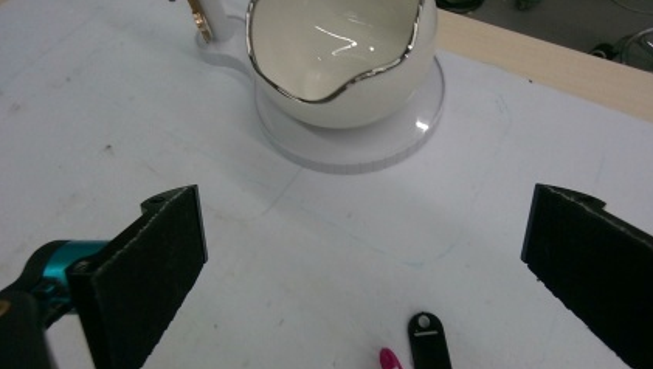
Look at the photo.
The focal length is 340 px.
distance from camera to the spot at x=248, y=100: 313mm
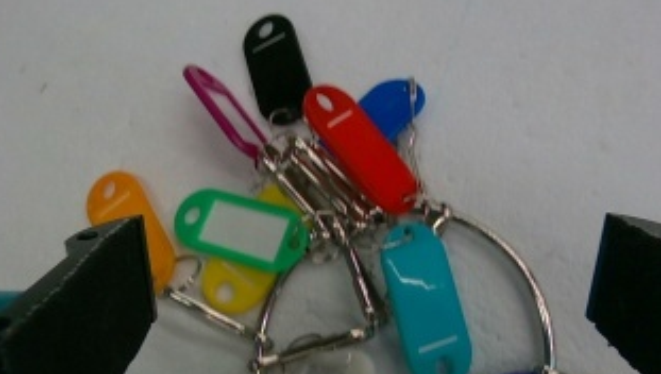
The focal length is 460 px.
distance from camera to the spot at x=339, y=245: 143mm
